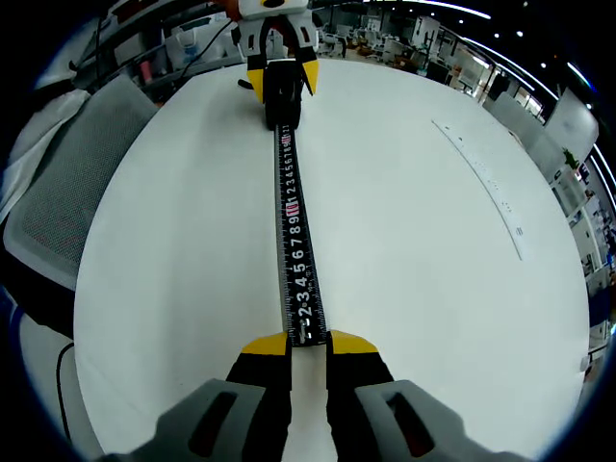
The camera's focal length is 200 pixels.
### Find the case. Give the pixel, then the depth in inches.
x=280, y=81, 7.2 inches

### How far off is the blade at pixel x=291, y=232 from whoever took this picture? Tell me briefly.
Somewhere near 6.0 inches.

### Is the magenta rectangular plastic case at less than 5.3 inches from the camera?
I don't see the magenta rectangular plastic case anywhere in the frame.

